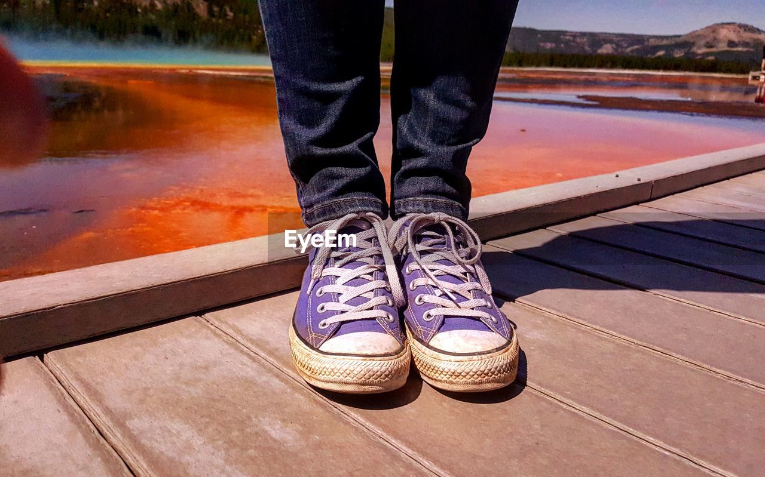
Does a 6 cm opening suffice to grasp the purple canvas sneaker near (350,313) across its width?
No.
Please report the distance between the lens and the purple canvas sneaker near (350,313). Report lengths in centimeters.
73.7 cm.
